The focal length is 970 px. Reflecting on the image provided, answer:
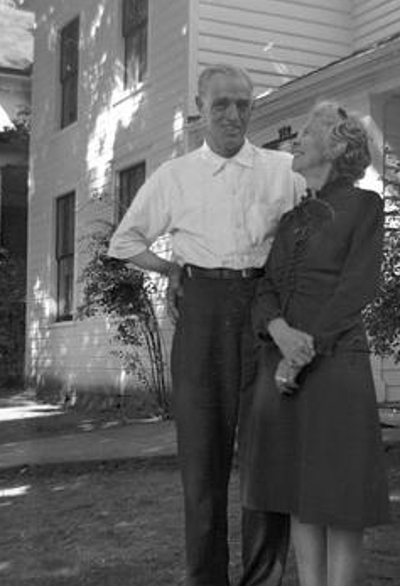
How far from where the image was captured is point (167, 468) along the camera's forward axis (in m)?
7.17

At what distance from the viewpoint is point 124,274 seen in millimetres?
10866

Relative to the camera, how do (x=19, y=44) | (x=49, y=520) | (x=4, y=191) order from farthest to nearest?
(x=19, y=44)
(x=4, y=191)
(x=49, y=520)

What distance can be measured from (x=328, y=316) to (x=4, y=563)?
2512 mm

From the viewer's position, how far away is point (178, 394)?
358 centimetres

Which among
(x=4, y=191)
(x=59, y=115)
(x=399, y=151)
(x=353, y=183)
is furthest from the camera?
(x=4, y=191)

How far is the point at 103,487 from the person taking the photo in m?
6.55

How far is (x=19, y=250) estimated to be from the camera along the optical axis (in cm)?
2187

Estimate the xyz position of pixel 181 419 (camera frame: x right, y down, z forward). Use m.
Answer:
(-0.07, 0.46, 3.54)

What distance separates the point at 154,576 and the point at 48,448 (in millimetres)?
4143

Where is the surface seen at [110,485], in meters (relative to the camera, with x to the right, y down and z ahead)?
(-0.61, 1.31, 6.59)

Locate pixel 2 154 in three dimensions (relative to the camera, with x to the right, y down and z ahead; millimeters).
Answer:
(-3908, -2735, 19701)

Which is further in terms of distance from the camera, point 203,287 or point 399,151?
point 399,151

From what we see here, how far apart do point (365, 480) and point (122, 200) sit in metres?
10.4

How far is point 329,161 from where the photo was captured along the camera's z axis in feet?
10.5

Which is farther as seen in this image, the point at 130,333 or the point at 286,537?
the point at 130,333

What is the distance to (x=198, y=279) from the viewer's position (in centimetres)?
353

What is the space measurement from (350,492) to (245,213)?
110 cm

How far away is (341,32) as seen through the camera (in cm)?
1248

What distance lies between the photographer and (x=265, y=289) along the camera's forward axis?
10.9 feet

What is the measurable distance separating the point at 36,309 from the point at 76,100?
10.9ft

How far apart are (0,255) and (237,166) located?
15.9m
